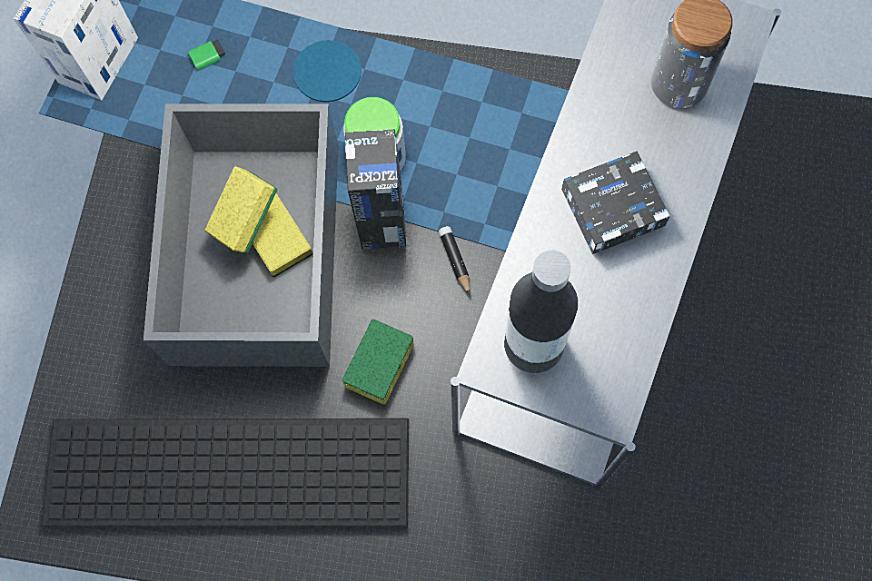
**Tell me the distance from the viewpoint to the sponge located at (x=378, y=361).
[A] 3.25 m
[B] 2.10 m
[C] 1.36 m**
[C]

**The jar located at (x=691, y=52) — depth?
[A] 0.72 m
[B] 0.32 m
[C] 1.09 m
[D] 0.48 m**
[C]

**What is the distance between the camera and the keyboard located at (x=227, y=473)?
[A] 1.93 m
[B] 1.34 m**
[B]

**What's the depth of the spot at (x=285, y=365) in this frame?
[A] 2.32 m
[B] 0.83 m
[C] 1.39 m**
[C]

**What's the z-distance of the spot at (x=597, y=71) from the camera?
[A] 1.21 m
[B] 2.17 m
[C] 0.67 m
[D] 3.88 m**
[A]

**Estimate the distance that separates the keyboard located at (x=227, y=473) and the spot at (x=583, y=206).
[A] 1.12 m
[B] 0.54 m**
[B]

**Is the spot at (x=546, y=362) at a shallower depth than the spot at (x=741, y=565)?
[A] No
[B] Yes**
[B]

